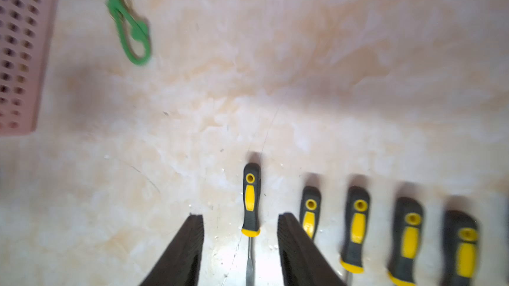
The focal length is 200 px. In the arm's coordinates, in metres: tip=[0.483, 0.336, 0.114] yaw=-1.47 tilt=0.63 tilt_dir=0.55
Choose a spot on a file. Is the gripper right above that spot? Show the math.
File: at (251, 204)
Spot straight below the gripper: (268, 185)
Error right in the image ≈ -0.015 m
Error up in the image ≈ -0.015 m
Image right, in the arm's axes = (cos(yaw), sin(yaw)) = (cos(-1.47), sin(-1.47)) = (0.101, -0.995)
Image up, in the arm's axes = (-sin(yaw), cos(yaw)) = (0.995, 0.101)
Move = error right × image right + error up × image up = -0.015 × (0.101, -0.995) + (-0.015) × (0.995, 0.101) = (-0.016, 0.013) m
Target = tip + move = (0.483, 0.336) + (-0.016, 0.013) = (0.467, 0.349) m
Distance to move = √((-0.016)² + 0.013²) = 0.021 m
Lined up (within 0.02 m)? 0.021 ≥ 0.02, so no
